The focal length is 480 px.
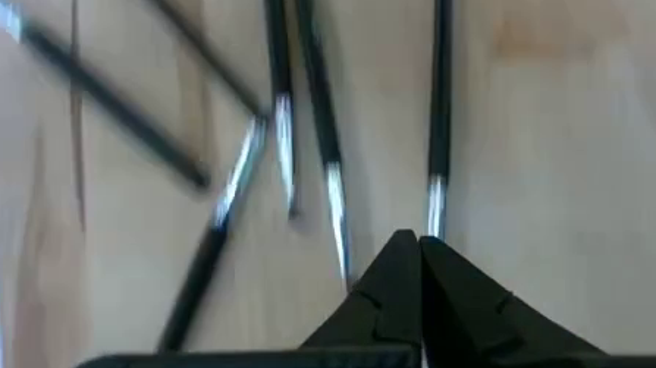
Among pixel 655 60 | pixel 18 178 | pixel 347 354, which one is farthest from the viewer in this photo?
pixel 18 178

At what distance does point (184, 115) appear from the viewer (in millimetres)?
158

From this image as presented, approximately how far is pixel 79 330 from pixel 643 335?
0.526 feet

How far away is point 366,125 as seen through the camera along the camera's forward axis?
0.481 ft

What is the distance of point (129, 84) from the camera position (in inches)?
6.42

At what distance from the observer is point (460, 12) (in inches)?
5.86

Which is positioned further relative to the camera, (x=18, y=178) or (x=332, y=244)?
(x=18, y=178)

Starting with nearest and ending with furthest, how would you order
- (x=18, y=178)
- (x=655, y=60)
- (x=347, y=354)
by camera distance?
1. (x=347, y=354)
2. (x=655, y=60)
3. (x=18, y=178)

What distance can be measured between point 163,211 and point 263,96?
4.7 cm

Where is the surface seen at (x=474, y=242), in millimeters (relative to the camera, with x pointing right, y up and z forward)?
(42, -17, 134)

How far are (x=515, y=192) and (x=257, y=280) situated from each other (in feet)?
0.262

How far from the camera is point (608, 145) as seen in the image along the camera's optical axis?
0.133m

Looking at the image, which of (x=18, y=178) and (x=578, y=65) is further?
(x=18, y=178)

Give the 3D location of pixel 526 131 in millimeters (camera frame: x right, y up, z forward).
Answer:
(60, 16, 138)

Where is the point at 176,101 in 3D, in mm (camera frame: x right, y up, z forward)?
(-48, 27, 159)

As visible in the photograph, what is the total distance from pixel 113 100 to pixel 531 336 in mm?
143

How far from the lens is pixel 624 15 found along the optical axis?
0.458ft

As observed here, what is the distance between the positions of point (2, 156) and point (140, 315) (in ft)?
0.237

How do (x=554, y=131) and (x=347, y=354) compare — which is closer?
(x=347, y=354)

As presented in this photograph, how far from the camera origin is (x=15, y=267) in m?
0.156

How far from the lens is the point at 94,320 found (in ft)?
0.486

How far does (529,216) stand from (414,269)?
65 millimetres

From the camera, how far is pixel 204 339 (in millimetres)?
142
